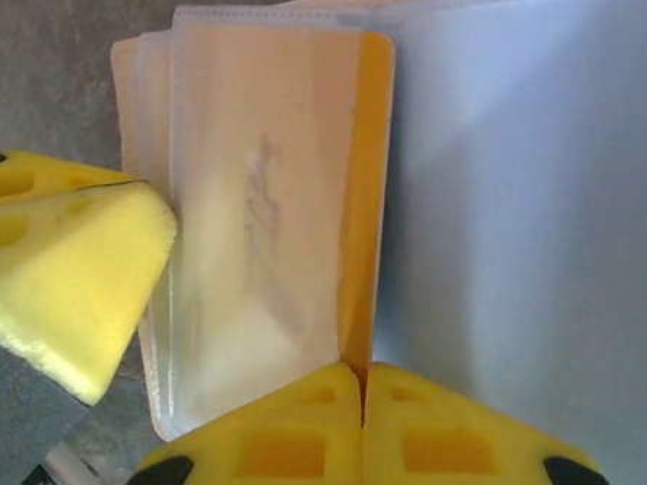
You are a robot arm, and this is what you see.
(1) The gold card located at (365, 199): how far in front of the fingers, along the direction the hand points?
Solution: 1.0 cm
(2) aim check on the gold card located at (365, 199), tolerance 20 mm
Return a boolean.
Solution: false
